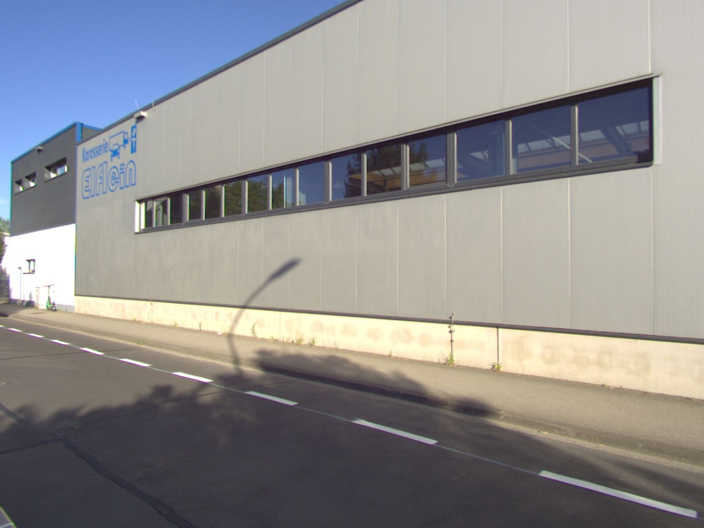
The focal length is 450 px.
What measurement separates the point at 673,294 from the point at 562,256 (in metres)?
1.40

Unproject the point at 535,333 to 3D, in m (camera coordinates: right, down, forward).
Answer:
(2.82, 1.05, 7.09)

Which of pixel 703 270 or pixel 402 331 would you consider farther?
pixel 402 331

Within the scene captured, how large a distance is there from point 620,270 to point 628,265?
12cm

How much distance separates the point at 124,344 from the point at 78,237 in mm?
9774

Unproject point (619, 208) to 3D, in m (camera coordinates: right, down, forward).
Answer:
(3.72, -0.75, 6.49)

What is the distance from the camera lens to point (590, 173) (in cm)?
670

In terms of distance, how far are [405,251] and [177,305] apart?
8.23 m

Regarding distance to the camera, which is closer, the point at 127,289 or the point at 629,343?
the point at 629,343

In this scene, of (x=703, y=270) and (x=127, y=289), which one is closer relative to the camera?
(x=703, y=270)

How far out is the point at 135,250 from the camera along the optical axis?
15.3 metres

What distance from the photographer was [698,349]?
590cm

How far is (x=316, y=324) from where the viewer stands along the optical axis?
32.5 ft

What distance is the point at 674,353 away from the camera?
604cm

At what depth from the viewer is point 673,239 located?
240 inches

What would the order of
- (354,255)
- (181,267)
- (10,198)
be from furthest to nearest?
(10,198), (181,267), (354,255)

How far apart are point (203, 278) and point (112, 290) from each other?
242 inches

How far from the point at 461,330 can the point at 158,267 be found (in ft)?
34.6

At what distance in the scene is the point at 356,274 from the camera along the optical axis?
30.4ft

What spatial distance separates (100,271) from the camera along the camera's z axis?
17061mm

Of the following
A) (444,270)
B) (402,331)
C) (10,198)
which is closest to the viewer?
(444,270)

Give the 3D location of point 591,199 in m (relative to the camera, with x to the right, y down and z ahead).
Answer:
(3.45, -0.90, 6.69)

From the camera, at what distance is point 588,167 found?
6793 mm
